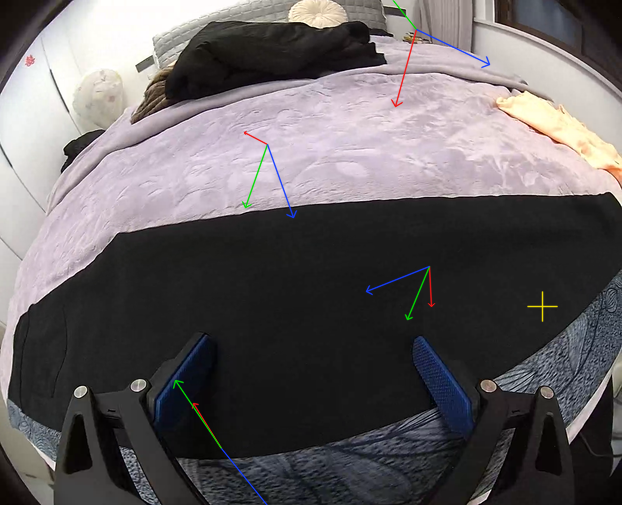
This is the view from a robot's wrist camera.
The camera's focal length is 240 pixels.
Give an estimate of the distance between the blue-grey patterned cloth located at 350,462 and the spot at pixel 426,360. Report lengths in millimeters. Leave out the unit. 54
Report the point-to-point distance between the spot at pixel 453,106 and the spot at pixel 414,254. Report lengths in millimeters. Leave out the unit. 318
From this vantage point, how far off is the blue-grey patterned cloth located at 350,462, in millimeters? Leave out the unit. 73
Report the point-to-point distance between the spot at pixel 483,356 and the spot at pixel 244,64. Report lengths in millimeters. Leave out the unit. 506
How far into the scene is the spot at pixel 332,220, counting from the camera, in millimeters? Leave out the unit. 133
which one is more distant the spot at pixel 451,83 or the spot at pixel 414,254 spot at pixel 451,83
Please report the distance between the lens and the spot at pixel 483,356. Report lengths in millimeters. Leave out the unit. 88
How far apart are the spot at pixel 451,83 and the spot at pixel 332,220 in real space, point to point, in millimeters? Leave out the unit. 449
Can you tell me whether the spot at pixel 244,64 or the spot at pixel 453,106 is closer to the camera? spot at pixel 453,106
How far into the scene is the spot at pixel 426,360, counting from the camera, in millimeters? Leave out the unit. 88
